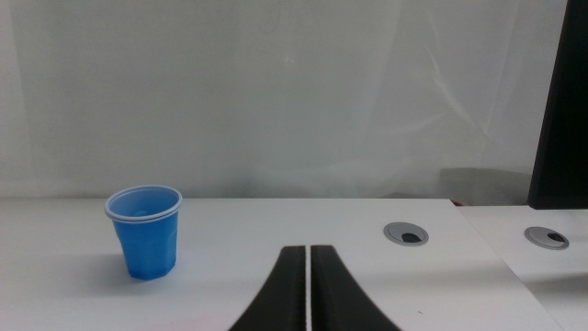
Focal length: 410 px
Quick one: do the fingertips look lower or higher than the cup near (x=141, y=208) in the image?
lower

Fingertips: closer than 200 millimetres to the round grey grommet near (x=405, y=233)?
no

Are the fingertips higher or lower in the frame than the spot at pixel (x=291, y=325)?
higher

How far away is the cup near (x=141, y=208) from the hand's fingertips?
36.5 centimetres

